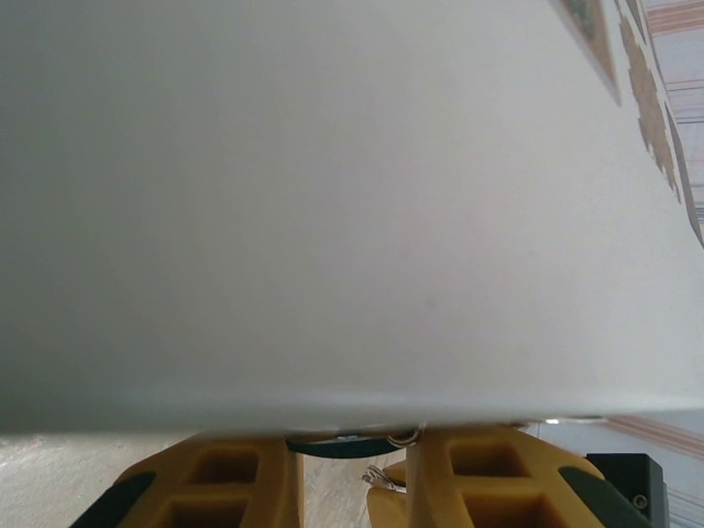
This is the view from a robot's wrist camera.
Question: the depth at the spot at pixel [204, 275]?
Answer: 4.3 cm

Question: Compute the depth of the spot at pixel [147, 451] in camera coordinates.
Answer: 16.5 cm

Question: The spot at pixel [653, 508] is further than the spot at pixel [179, 257] by how much?
Answer: 10.5 cm

Question: quick q: the spot at pixel [684, 70] farther from cam than the spot at pixel [662, 481]?
Answer: yes

Question: If I'm looking through this camera, how far away is the spot at pixel [329, 468]?
Answer: 25.8 cm

Question: Now find how far the spot at pixel [662, 481] is from the spot at pixel [179, 257].
Answer: 19.2 cm

Question: What is the Euclidean distance between the spot at pixel [147, 451] and the spot at pixel [684, 70]?
Answer: 65.8 cm

